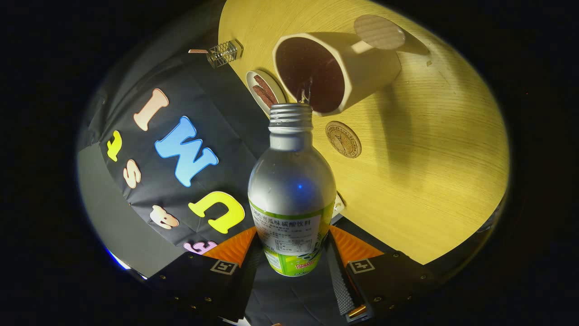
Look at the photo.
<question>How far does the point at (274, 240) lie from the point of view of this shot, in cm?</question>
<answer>10.0</answer>
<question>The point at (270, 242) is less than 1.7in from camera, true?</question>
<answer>no</answer>
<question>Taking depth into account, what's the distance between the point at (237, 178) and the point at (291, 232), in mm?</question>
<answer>705</answer>
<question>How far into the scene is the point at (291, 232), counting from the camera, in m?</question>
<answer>0.092</answer>
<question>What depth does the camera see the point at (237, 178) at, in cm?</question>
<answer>73.4</answer>
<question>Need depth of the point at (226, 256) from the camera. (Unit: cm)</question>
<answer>8.3</answer>
